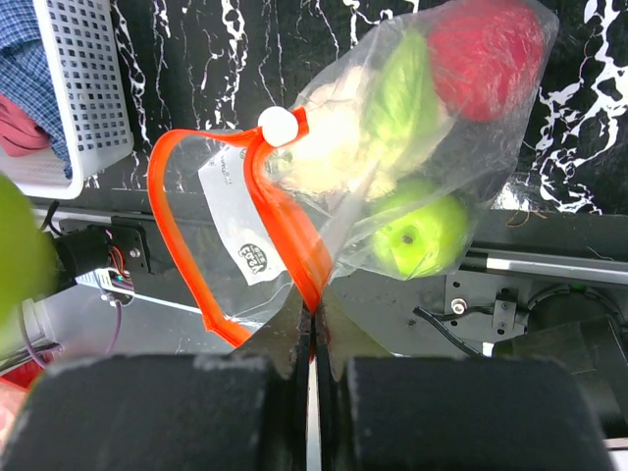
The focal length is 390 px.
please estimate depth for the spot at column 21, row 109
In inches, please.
17.5
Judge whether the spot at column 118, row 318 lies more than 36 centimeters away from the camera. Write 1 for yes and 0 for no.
1
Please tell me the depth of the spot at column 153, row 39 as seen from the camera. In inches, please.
16.9
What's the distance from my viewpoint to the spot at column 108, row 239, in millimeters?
572
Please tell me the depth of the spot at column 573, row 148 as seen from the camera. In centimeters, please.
28.2
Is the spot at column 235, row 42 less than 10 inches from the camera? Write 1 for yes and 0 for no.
0
